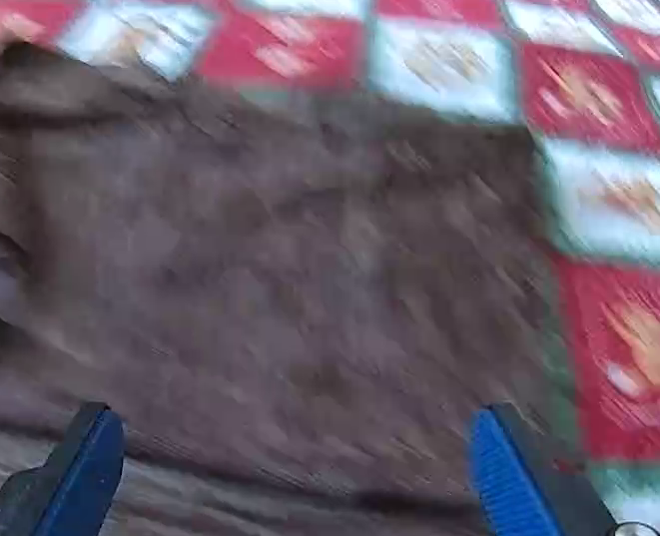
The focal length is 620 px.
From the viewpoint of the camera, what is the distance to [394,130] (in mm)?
251

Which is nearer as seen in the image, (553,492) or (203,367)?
(553,492)

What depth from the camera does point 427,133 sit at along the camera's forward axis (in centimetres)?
25.0

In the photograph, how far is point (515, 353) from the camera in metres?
0.19

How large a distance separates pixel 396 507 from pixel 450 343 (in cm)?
5.8

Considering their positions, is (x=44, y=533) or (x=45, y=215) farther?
(x=45, y=215)

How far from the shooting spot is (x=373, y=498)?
153 millimetres

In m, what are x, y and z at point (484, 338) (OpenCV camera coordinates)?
(0.050, 0.023, 0.192)

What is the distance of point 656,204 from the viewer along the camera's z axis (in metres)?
0.28

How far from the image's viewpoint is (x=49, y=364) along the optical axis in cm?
17.7

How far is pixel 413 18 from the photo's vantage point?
383 mm

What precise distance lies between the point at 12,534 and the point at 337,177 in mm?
189

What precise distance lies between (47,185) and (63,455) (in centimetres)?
17.3

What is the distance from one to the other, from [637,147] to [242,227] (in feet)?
0.75

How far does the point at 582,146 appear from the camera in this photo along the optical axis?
30.3cm

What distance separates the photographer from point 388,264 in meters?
0.21

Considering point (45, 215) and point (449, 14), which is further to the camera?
point (449, 14)

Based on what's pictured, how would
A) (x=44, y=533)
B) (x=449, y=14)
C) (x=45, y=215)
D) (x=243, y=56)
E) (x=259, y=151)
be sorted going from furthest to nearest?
(x=449, y=14), (x=243, y=56), (x=259, y=151), (x=45, y=215), (x=44, y=533)

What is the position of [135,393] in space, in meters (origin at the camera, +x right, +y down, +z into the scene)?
(-0.057, 0.037, 0.172)

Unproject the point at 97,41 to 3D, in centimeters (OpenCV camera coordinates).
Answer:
(-13.9, -13.7, 33.4)

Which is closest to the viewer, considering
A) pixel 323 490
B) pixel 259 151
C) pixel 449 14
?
pixel 323 490

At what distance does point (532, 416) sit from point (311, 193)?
0.12 meters

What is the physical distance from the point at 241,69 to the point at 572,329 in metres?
0.22
